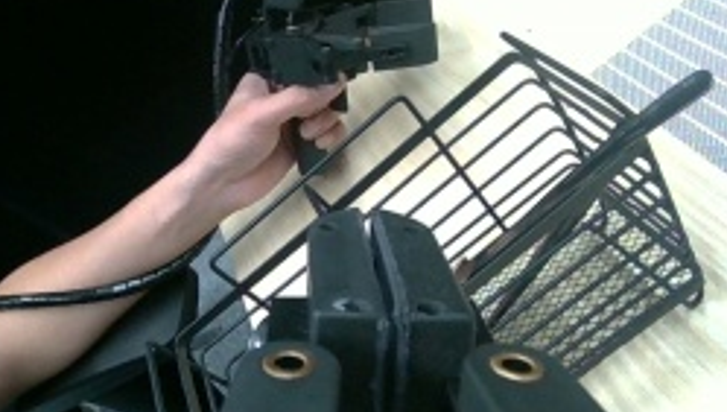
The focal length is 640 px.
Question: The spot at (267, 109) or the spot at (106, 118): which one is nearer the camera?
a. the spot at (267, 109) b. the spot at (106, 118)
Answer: a. the spot at (267, 109)

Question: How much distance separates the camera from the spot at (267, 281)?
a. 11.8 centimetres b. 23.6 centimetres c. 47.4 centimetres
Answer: c. 47.4 centimetres

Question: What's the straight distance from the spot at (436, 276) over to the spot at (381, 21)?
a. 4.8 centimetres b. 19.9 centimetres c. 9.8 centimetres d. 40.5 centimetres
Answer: d. 40.5 centimetres

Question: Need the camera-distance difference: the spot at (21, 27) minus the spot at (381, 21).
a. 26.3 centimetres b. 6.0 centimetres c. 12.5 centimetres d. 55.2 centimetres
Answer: d. 55.2 centimetres

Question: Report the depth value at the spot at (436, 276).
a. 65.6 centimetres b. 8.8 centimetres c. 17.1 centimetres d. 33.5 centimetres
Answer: b. 8.8 centimetres

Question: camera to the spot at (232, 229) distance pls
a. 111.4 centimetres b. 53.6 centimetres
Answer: b. 53.6 centimetres

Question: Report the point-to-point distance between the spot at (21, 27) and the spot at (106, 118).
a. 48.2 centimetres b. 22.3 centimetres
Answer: b. 22.3 centimetres

